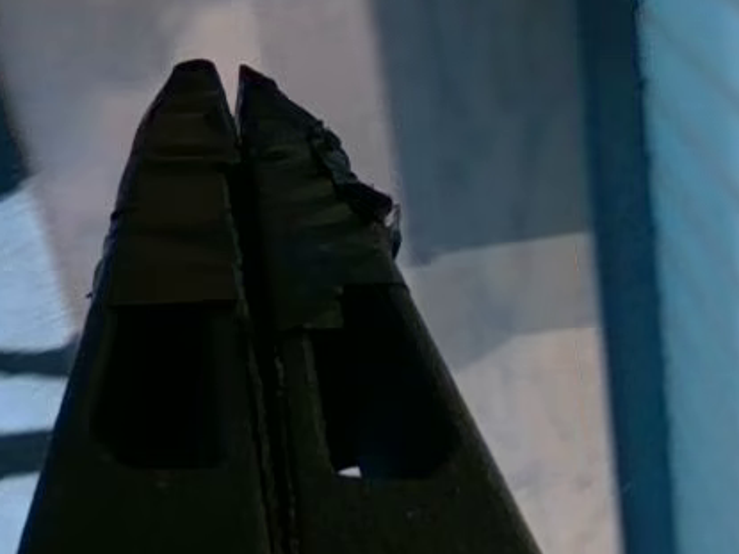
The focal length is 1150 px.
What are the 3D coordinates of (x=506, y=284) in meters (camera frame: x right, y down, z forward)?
(0.068, 0.003, 0.642)

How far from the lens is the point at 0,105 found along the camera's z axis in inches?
22.84

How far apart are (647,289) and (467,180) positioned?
281mm

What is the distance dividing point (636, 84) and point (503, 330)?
35.1 centimetres

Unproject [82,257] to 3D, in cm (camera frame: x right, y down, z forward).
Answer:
(-16.0, -1.0, 62.6)

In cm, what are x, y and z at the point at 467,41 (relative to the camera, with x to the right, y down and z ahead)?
(4.5, -11.6, 58.0)

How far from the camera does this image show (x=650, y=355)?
348 millimetres

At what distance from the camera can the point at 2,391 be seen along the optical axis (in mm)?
656

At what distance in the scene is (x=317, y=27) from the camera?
572mm

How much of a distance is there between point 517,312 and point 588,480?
0.12 metres

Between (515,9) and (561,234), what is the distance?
124mm

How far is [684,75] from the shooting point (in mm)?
268

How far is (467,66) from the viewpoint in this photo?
0.59 m

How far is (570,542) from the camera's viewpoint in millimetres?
722

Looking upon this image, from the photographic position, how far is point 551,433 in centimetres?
68.6

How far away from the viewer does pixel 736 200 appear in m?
0.25
